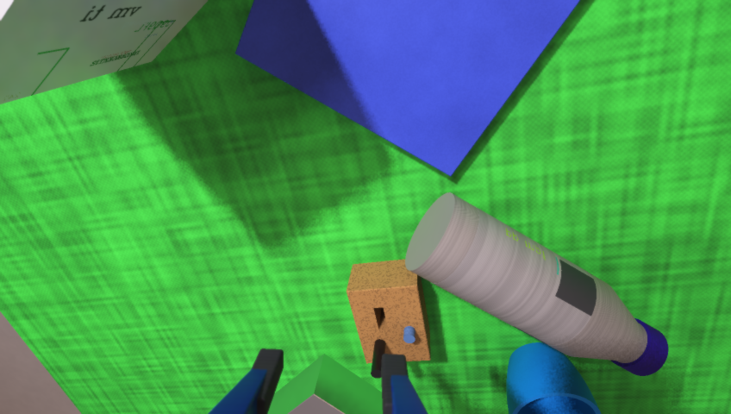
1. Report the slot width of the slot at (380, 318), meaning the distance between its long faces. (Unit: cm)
0.6
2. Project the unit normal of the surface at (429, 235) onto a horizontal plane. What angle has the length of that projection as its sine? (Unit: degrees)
90
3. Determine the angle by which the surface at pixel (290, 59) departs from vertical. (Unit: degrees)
90
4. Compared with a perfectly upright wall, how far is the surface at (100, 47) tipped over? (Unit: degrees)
0
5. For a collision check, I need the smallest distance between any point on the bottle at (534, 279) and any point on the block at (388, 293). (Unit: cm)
0.9
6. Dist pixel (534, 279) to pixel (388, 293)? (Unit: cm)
8.1
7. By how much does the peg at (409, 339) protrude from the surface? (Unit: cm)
0.7
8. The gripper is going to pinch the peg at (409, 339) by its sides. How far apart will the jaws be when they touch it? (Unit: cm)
0.7
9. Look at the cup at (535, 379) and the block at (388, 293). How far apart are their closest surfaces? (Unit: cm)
5.5
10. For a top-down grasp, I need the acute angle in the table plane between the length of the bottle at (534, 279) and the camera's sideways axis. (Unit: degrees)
29
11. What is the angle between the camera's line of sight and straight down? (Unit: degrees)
29
